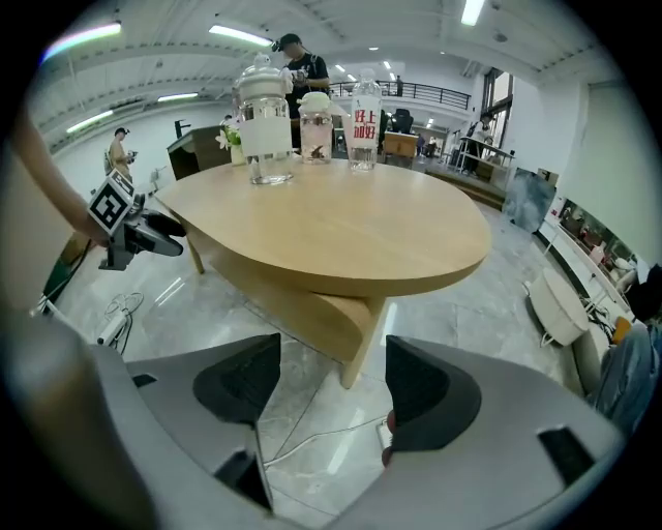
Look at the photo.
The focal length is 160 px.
Input: How far is pixel (217, 195) from where the picture was taken?
Output: roughly 19.5 centimetres
Input: Estimate how far from the lens pixel (229, 259) is.
Output: roughly 10.5 centimetres
Input: Distance from camera: which is greater, pixel (367, 354) or pixel (414, 141)?
Output: pixel (414, 141)
Input: Who's farther from the camera here, pixel (337, 284) or pixel (214, 162)?
Output: pixel (214, 162)
Input: I want to know how far pixel (375, 381) is from the camera.
Output: roughly 38.2 centimetres
Input: Please determine how far apart pixel (367, 354) and pixel (337, 284) are.
Output: roughly 47.2 centimetres
